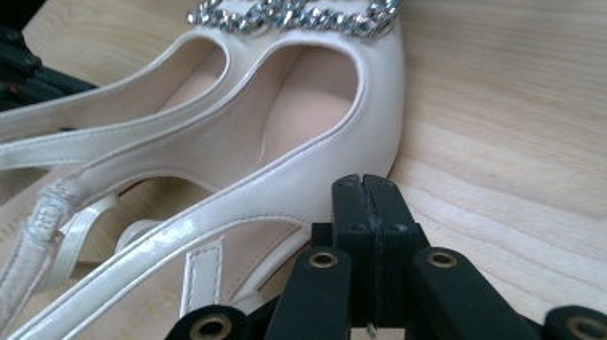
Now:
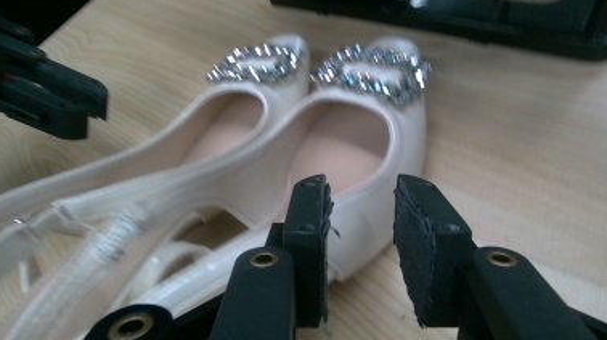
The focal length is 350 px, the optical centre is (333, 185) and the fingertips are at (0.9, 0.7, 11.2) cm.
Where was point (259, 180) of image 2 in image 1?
[225, 143]
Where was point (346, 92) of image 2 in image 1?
[306, 33]
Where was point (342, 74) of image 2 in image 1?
[303, 14]
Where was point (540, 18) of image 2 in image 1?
out of view
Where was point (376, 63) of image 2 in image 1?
out of view
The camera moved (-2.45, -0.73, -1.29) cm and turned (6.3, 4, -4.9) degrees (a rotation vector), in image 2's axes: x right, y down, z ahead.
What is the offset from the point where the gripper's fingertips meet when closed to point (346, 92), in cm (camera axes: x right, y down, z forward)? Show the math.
In image 1: (306, 33)
Lens distortion: small
Without the rotation = (306, 33) rotated by (-6.3, -4, 4.9) degrees = (294, 73)
Shift in x = 294 - 346 = -52 px
Pixels from centre = 294 - 333 = -39 px
Depth = (focal length * move right - pixels from centre * move ahead) / shift = (350 * (-2.45) - (-39) * (-1.29)) / (-52) = (-857.5 - 50.31) / (-52) = -907.81 / (-52) = 17.5 cm
Right of the camera = (x - centre x) * depth / focal length = (346 - 333) * 17.5 / 350 = 0.7 cm
Down from the camera = (y - centre y) * depth / focal length = (92 - 185) * 17.5 / 350 = -4.7 cm
Offset = (right, down, depth) - fingertips = (0.7, -4.7, 17.5) - (0.9, 0.7, 11.2) = (-0.2, -5.4, 6.3) cm
Between the fingers? no
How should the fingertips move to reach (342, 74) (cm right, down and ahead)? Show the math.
In image 1: (303, 14)
Lens distortion: small
Without the rotation = (303, 14) rotated by (-6.3, -4, 4.9) degrees = (293, 56)
Shift in x = 293 - 342 = -49 px
Pixels from centre = 293 - 333 = -40 px
Depth = (focal length * move right - pixels from centre * move ahead) / shift = (350 * (-2.45) - (-40) * (-1.29)) / (-49) = (-857.5 - 51.6) / (-49) = -909.1 / (-49) = 18.6 cm
Right of the camera = (x - centre x) * depth / focal length = (342 - 333) * 18.6 / 350 = 0.5 cm
Down from the camera = (y - centre y) * depth / focal length = (74 - 185) * 18.6 / 350 = -5.9 cm
Offset = (right, down, depth) - fingertips = (0.5, -5.9, 18.6) - (0.9, 0.7, 11.2) = (-0.4, -6.6, 7.4) cm
Between the fingers? no
